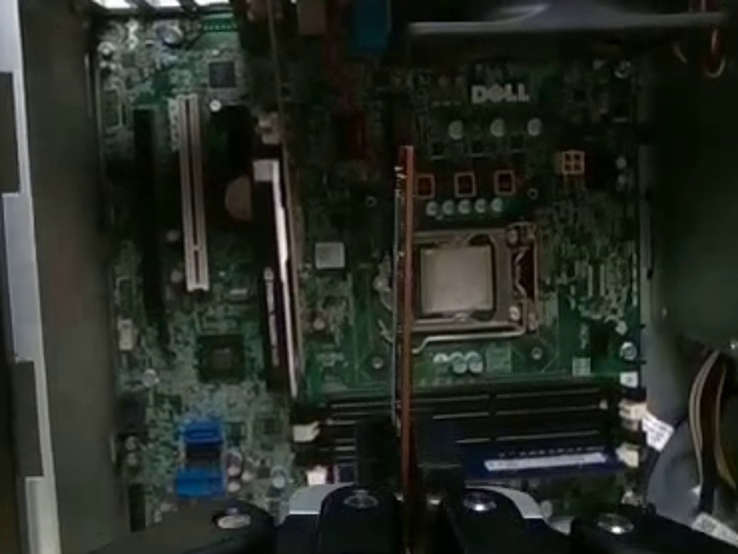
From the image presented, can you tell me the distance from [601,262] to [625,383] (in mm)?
59

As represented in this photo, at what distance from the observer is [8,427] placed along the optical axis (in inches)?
8.23

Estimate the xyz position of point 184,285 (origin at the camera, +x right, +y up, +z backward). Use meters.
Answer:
(-0.084, -0.004, -0.359)

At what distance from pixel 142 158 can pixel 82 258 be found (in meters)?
0.05

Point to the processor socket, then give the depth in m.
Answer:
[461,279], 0.365 m

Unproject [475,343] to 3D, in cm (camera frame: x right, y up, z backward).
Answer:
(5.0, -3.1, -37.6)

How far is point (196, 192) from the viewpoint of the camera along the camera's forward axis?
13.41 inches

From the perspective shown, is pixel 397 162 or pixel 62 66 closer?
pixel 62 66

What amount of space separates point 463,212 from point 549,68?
0.08 m

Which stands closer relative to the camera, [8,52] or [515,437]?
[8,52]

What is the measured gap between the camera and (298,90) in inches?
13.81

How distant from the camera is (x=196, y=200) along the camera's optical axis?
13.43 inches

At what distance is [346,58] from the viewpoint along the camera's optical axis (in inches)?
13.77

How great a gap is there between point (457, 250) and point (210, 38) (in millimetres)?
147

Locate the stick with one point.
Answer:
(407, 297)

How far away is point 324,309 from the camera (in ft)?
1.21

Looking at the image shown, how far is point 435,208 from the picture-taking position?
0.36 meters

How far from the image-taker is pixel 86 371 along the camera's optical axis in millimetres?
327

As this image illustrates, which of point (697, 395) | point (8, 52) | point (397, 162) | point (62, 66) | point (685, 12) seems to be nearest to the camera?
point (8, 52)
